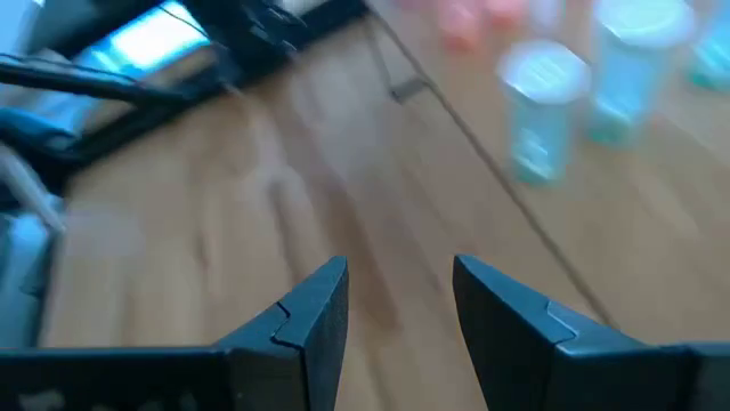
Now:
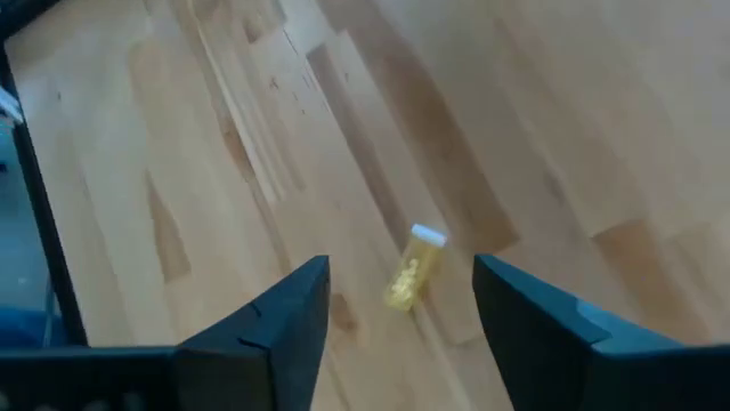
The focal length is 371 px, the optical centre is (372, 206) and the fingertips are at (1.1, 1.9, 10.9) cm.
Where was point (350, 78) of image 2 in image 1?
[295, 203]
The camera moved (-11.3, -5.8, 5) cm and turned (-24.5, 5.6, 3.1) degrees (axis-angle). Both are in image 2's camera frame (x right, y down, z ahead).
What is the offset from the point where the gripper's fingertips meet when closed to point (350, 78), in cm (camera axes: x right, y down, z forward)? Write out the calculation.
Match in image 1: (295, 203)
Lens distortion: small
With the camera's turn undone = (295, 203) rotated by (24.5, -5.6, -3.1) degrees = (241, 37)
Parallax in x = 241 − 350 = -109 px
Pixels from centre = 241 − 372 = -131 px
Depth = (focal length × move right − pixels from centre × move ahead) ÷ parallax = (371 × (-11.3) − (-131) × 5) ÷ (-109) = (-4192.3 − (-655)) ÷ (-109) = -3537.3 ÷ (-109) = 32.5 cm
Right of the camera = (x − centre x) × depth ÷ focal length = (350 − 372) × 32.5 ÷ 371 = -1.9 cm
Down from the camera = (y − centre y) × depth ÷ focal length = (78 − 206) × 32.5 ÷ 371 = -11.2 cm
Offset = (right, down, depth) − fingertips = (-1.9, -11.2, 32.5) − (1.1, 1.9, 10.9) = (-3.0, -13.1, 21.6) cm
Would closing now pinch that exact spot? no
